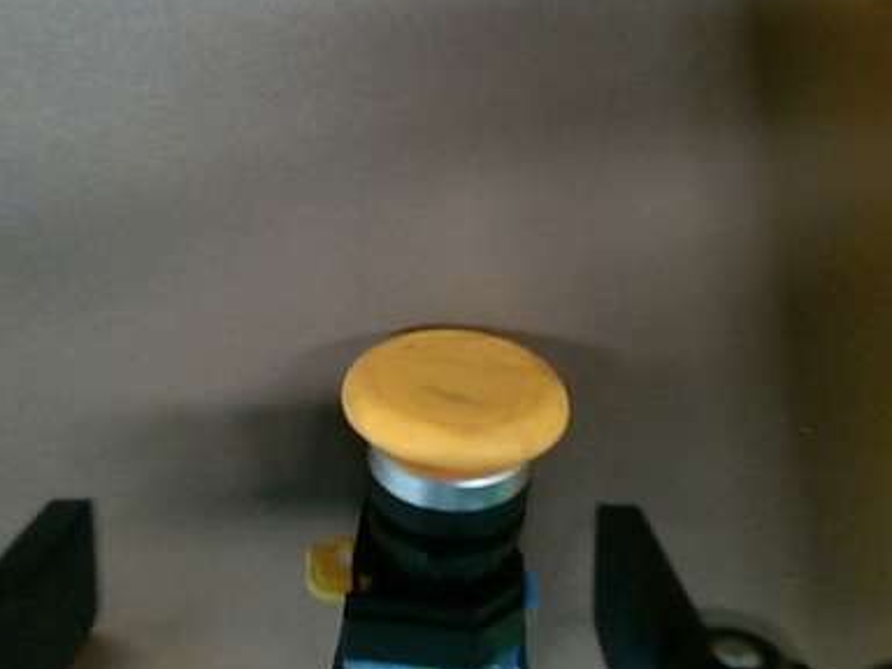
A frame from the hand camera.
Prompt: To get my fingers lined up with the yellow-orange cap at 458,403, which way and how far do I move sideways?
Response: right: 18 millimetres

